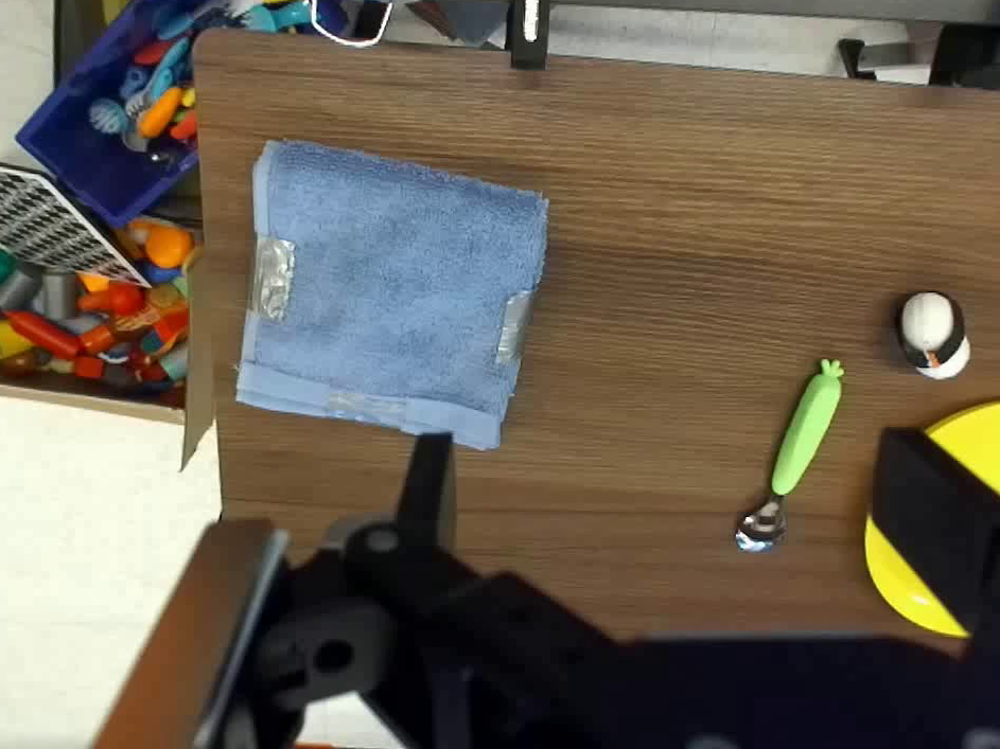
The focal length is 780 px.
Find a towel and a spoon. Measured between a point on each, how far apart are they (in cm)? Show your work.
Towel: at (396, 295), depth ~ 48.0 cm
Spoon: at (804, 444), depth ~ 51.1 cm
Gap in the image plane ~ 27.9 cm
Depth gap = 51.1 - 48.0 = 3.1 cm
Total distance = sqrt(gap in the image plane**2 + depth gap**2) = sqrt(27.9**2 + 3.1**2) = 28.1 cm
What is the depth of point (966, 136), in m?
0.45
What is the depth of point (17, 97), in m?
1.07
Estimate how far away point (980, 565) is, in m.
0.12
